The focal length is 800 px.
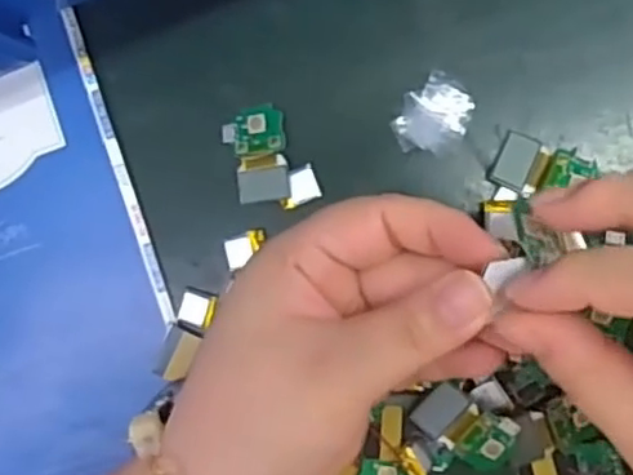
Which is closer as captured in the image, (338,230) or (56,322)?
(338,230)

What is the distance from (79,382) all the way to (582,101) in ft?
0.783

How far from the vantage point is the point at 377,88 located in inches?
12.86

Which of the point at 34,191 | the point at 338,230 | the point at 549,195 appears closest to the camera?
the point at 549,195

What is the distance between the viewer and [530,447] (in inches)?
12.32

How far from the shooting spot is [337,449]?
0.805 feet

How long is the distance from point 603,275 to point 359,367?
72 millimetres

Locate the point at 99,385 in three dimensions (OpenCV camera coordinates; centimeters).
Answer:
(-9.3, 6.4, 34.4)

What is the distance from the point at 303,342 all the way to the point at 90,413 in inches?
5.76

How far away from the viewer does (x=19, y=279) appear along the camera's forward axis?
34.6cm

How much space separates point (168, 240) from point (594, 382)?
7.25 inches

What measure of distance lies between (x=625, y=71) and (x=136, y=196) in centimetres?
20.4

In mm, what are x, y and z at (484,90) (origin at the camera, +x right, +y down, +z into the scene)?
(67, -58, 322)

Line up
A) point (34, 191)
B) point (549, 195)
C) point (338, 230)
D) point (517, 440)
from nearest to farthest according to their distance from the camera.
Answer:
1. point (549, 195)
2. point (338, 230)
3. point (517, 440)
4. point (34, 191)

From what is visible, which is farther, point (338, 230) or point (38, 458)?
point (38, 458)

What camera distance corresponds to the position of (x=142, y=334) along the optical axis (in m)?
0.339

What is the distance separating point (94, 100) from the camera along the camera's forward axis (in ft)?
1.102

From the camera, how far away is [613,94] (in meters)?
0.319

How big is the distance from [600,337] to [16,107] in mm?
252

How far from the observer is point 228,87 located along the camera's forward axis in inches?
13.37

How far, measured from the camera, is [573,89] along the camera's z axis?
1.048 feet

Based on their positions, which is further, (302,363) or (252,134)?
(252,134)

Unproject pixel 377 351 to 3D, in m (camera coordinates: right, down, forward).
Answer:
(0.017, 0.033, 0.233)
